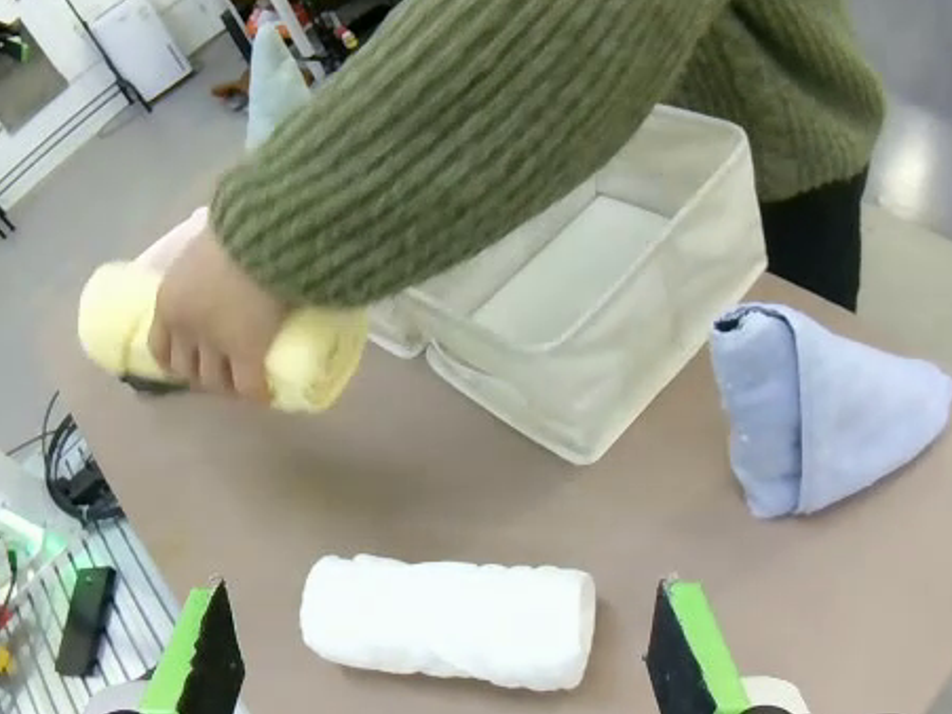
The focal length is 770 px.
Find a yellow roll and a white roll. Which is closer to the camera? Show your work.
Yellow roll: pixel (307, 334), depth ≈ 39.4 cm
White roll: pixel (513, 628), depth ≈ 47.2 cm
Comparison: 39.4 < 47.2
Answer: yellow roll
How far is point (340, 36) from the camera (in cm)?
304.7
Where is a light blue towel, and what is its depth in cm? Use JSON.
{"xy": [832, 412], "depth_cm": 44.6}
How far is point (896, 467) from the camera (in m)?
0.505
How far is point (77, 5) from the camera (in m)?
3.605
